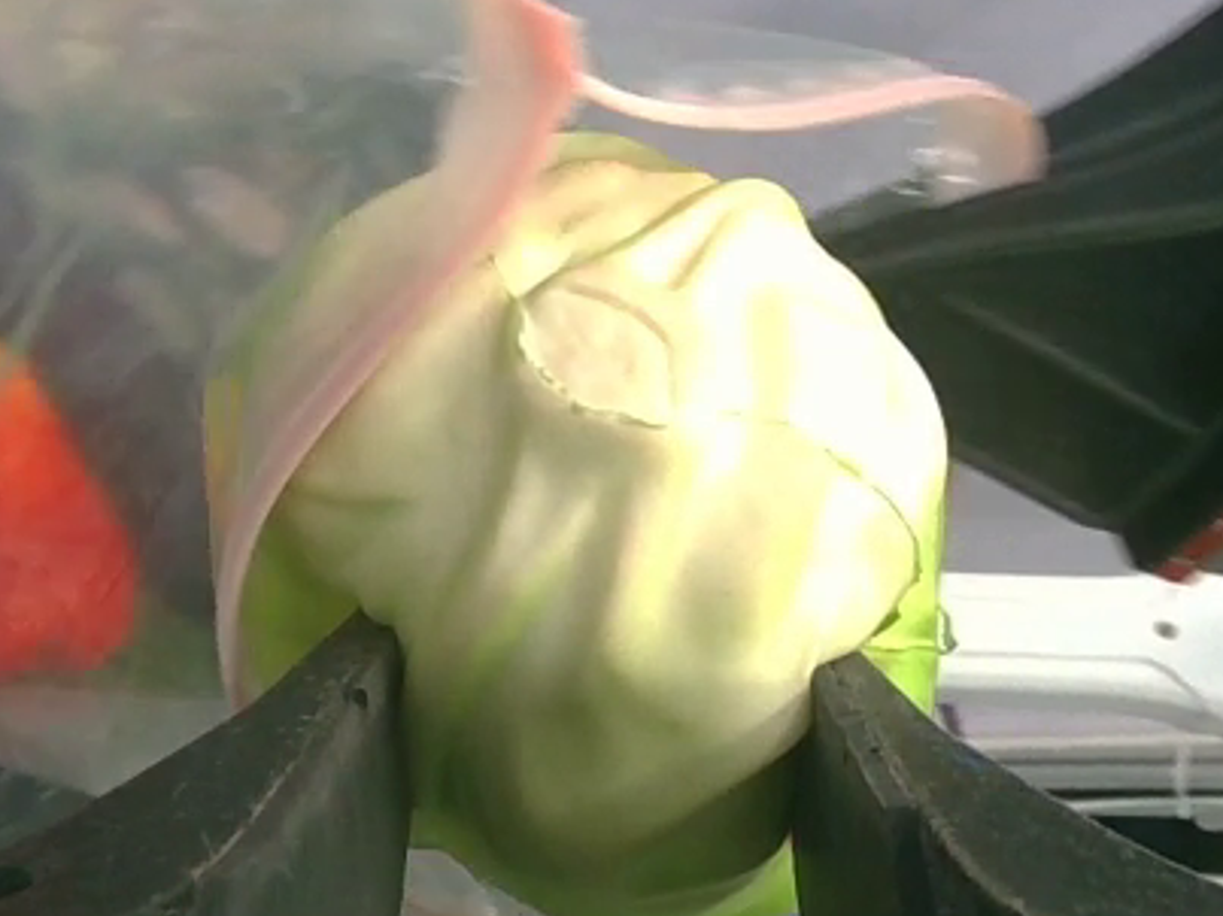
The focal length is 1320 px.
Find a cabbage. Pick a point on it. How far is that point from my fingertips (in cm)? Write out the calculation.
Where the fingertips would meet: at (599, 645), depth ≈ 14.9 cm
Cabbage: at (632, 511), depth ≈ 12.2 cm
Ahead = object depth - fingertip depth = 12.2 - 14.9 = -2.7 cm
Right of the fingertips ≈ 0.4 cm
Down from the fingertips ≈ -1.6 cm
Total distance = √(ahead² + right² + down²) = √((-2.7)² + 0.4² + (-1.6)²) = 3.2 cm
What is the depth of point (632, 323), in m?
0.13
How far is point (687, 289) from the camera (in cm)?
13.0
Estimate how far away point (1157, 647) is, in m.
0.50
